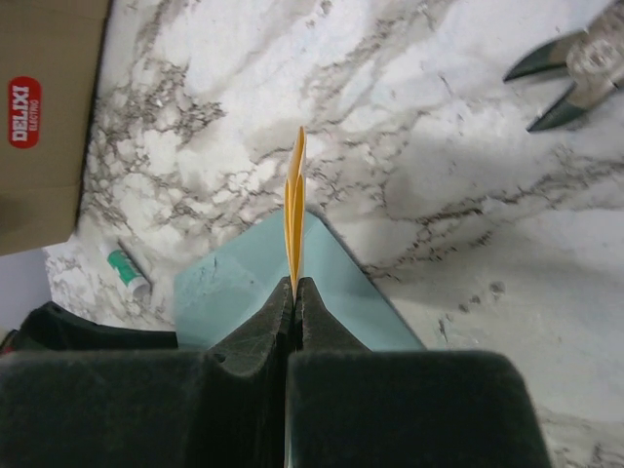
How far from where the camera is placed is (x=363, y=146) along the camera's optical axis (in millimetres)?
203

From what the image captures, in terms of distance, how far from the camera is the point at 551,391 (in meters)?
0.163

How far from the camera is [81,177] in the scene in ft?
1.547

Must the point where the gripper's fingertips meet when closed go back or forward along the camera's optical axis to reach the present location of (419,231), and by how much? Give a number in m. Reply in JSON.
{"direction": "forward", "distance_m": 0.041}

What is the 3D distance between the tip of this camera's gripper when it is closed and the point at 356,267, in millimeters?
76

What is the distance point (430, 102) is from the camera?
0.175 metres

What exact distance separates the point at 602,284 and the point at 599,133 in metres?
0.057

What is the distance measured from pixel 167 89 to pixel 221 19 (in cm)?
8.6

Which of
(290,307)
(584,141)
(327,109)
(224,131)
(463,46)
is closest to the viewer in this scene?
(290,307)

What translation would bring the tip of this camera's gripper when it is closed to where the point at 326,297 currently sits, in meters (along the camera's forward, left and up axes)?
(0.086, -0.013, -0.018)

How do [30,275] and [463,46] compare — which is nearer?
[463,46]

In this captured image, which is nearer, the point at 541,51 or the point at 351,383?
the point at 351,383

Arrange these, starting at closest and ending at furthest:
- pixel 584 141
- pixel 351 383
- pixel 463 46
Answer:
1. pixel 351 383
2. pixel 584 141
3. pixel 463 46

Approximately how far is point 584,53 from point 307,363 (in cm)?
14.4

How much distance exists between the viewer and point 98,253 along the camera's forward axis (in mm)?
482

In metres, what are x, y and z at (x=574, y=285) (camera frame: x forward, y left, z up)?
(0.151, -0.104, -0.019)

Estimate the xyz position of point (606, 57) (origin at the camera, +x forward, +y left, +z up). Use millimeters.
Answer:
(119, -92, 57)

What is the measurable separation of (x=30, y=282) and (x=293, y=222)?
2.426ft

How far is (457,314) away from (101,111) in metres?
0.404

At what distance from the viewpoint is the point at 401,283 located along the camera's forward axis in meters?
0.202

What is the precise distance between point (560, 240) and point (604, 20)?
77 mm

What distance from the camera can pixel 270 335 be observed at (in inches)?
3.50

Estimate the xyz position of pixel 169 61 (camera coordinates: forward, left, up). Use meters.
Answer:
(0.306, 0.118, 0.141)

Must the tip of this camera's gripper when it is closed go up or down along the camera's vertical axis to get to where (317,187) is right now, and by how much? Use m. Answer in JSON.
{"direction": "up", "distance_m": 0.049}

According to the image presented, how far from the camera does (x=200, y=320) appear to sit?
0.342m

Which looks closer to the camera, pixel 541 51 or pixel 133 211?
pixel 541 51

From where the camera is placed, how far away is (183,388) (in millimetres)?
33
